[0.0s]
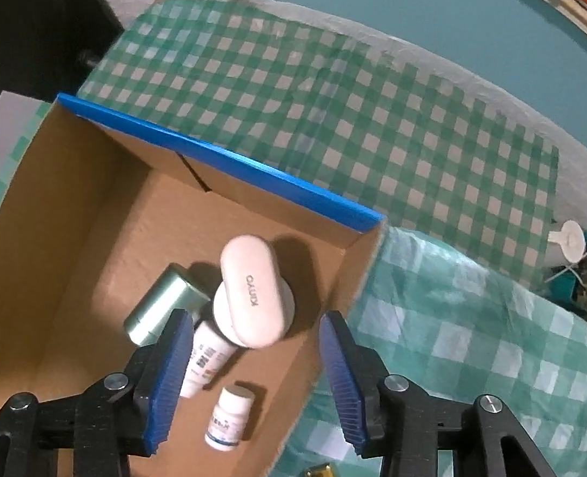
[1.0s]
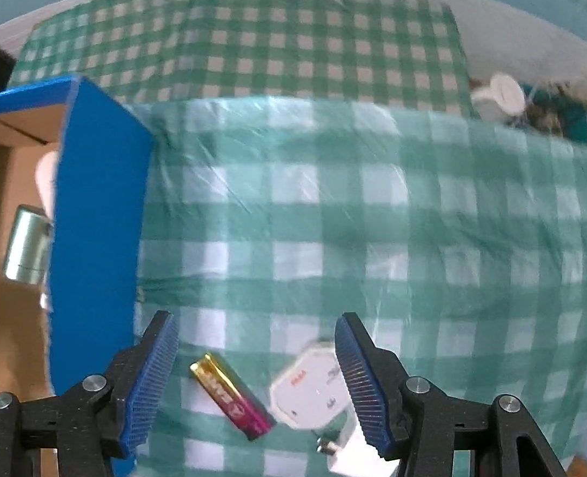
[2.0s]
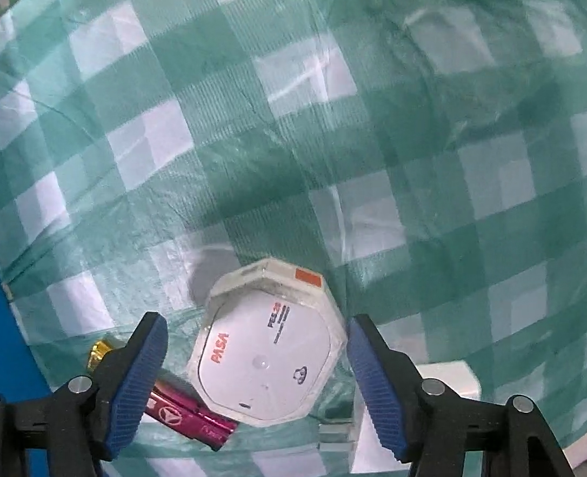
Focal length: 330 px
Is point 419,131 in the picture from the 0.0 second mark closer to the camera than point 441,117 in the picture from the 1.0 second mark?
no

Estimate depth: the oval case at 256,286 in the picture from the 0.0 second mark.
0.205 m

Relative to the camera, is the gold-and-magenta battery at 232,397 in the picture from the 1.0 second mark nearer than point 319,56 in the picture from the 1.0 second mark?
yes

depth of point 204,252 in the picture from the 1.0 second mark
0.246 m

